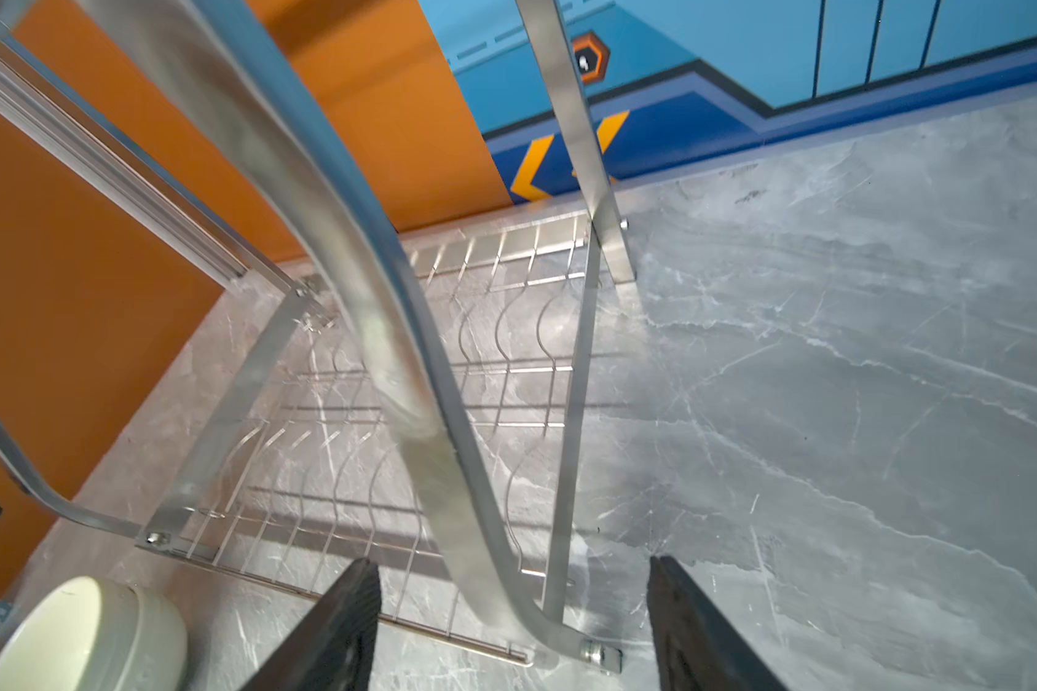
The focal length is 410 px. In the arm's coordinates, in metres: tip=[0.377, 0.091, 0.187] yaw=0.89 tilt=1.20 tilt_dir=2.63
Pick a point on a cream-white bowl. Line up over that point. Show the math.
Cream-white bowl: pixel (91, 661)
Going straight down, the gripper lands at: (653, 661)
Gap right in the image ≈ -0.363 m
Gap up in the image ≈ 0.003 m
Image right, in the arm's axes = (cos(yaw), sin(yaw)) = (cos(0.89), sin(0.89)) = (0.629, 0.777)
Image up, in the arm's axes = (-sin(yaw), cos(yaw)) = (-0.777, 0.629)
Move = gap right × image right + gap up × image up = -0.363 × (0.629, 0.777) + 0.003 × (-0.777, 0.629) = (-0.231, -0.280) m
Target = tip + move = (0.377, 0.091) + (-0.231, -0.280) = (0.146, -0.189) m
Length of the move = √((-0.231)² + (-0.280)²) = 0.363 m
Lined up to begin with (within 0.02 m)? 0.363 ≥ 0.02, so no
